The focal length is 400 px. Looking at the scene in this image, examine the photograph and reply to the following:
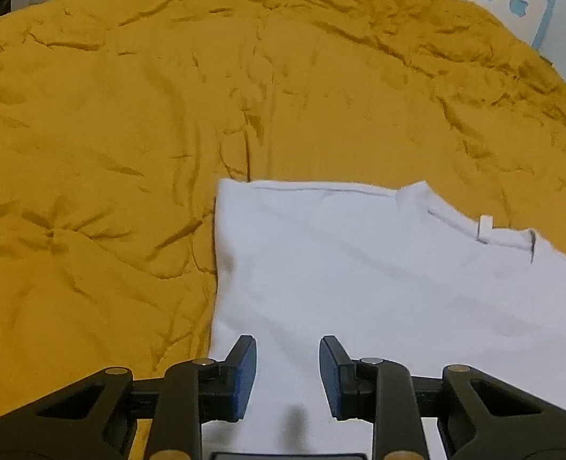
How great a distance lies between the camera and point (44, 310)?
7.30 inches

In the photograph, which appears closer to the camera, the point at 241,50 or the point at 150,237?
the point at 150,237

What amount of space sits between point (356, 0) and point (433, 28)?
0.846ft

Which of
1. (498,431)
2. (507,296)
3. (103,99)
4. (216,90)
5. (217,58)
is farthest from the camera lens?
(217,58)

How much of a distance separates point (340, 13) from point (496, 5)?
3.153ft

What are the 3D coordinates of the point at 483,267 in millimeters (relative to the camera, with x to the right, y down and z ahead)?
(181, 32, 327)

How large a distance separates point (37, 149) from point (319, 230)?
0.796 feet

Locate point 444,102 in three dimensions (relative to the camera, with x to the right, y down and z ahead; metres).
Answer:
(0.282, -0.227, 0.633)

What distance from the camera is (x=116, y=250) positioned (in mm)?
237

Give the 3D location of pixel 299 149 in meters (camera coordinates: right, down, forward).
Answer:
(0.016, -0.079, 0.385)

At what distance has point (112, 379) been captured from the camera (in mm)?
88

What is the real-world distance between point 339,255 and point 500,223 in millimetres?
231

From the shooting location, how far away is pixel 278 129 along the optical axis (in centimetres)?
40.2

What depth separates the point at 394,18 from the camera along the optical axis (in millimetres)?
1074

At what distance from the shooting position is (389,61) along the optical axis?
76.1 cm

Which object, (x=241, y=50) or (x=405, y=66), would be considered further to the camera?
(x=405, y=66)

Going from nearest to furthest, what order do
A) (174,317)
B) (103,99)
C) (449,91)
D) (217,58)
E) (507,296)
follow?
1. (174,317)
2. (507,296)
3. (103,99)
4. (217,58)
5. (449,91)

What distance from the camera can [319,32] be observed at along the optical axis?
0.788 m

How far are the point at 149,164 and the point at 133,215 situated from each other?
2.35 inches

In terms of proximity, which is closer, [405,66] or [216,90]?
[216,90]

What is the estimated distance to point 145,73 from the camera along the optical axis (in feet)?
1.377

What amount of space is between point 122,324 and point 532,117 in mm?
1005

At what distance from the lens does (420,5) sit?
109.0cm
